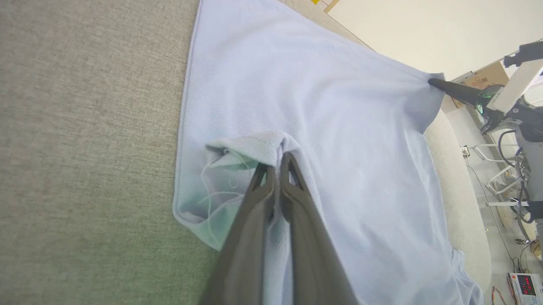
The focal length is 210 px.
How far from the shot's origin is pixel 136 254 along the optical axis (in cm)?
11.1

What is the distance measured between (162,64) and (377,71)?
0.951 ft

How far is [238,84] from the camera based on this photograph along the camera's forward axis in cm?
17.0

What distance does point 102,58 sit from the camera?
12.2 cm

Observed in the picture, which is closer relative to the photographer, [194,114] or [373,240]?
[194,114]

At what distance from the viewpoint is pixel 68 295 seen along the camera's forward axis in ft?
0.31

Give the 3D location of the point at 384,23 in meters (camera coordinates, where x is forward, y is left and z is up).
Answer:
(1.008, -0.571, 0.652)

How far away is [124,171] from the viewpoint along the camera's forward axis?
0.12 m

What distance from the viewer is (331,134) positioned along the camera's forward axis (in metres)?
0.21

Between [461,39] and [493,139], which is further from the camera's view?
[493,139]

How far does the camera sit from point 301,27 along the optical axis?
0.25 metres

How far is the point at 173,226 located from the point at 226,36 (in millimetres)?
157

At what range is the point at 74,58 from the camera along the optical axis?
0.11m

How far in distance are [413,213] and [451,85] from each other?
231 mm

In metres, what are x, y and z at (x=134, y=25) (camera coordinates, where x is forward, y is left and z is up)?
(0.138, 0.095, 0.089)

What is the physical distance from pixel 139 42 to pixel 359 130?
0.23 metres

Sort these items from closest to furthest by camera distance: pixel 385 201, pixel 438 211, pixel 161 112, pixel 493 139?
1. pixel 161 112
2. pixel 385 201
3. pixel 438 211
4. pixel 493 139

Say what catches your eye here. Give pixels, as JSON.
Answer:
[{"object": "cloth", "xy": [274, 147]}]
